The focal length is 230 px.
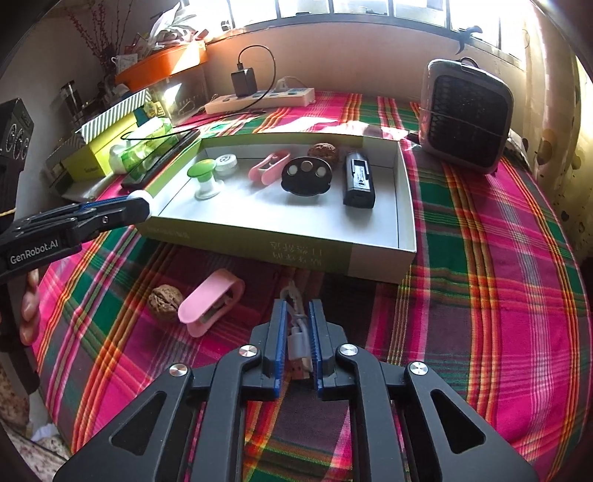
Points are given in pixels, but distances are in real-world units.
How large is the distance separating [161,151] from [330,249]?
379 mm

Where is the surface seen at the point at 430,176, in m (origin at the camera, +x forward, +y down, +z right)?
(0.214, -0.081, 0.152)

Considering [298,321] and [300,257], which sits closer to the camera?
[298,321]

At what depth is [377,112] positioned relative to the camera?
0.351 meters

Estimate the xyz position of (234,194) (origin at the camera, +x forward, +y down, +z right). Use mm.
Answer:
(223, -55, -61)

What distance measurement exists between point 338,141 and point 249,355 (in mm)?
217

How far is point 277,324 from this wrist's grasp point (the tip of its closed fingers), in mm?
36

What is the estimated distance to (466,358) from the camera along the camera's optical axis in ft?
0.339

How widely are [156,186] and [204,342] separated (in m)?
0.172

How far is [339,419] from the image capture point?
3.86 inches

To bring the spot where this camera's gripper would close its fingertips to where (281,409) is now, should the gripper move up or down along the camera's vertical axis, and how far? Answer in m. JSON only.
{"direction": "down", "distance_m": 0.054}

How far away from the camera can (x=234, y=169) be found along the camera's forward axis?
0.243 metres

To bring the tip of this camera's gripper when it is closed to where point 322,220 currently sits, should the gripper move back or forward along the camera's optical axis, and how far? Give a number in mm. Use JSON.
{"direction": "forward", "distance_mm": 57}

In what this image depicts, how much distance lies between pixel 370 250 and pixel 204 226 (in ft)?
0.358

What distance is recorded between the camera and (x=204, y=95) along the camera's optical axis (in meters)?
0.540

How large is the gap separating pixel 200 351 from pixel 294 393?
0.218ft

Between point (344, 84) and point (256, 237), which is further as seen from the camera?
point (344, 84)

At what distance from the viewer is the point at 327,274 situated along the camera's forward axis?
15.7 centimetres

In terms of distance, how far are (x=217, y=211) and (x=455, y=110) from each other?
11.15 inches

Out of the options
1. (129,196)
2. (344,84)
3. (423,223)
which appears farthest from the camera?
(344,84)

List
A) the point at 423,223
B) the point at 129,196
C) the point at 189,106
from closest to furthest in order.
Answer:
the point at 129,196 < the point at 423,223 < the point at 189,106

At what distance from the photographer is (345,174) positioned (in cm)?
19.7

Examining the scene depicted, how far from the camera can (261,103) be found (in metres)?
0.405

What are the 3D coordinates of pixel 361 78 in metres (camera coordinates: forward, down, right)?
(0.421, -0.412, 0.163)

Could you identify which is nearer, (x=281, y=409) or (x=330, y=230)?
(x=281, y=409)

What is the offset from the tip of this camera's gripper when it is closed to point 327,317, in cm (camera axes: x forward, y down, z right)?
(0.8, 0.7, 1.9)

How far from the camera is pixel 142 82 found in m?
0.373
